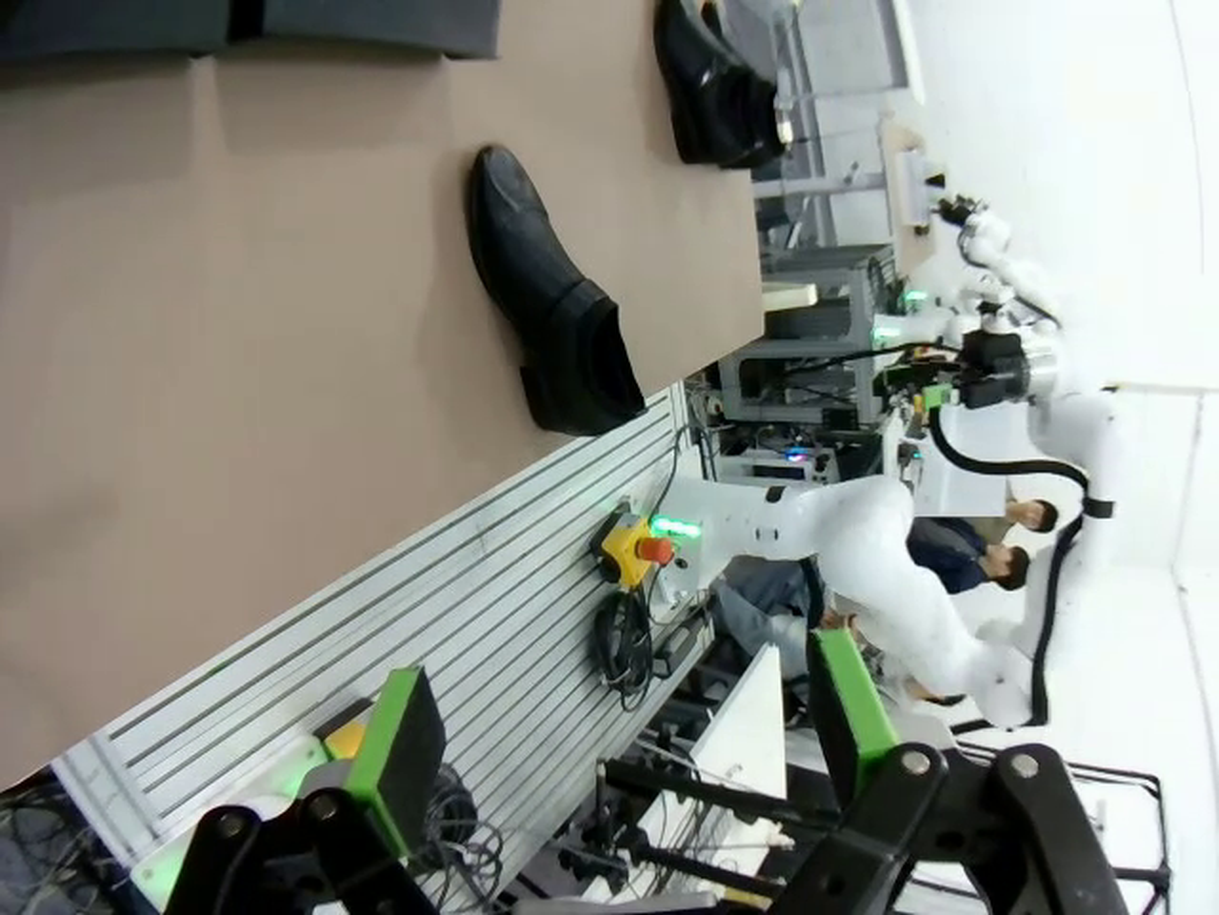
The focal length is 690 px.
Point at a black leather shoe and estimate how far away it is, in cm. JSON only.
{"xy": [581, 389], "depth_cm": 59.1}
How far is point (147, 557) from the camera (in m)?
0.351
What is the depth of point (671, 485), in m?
1.120
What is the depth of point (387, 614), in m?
0.690
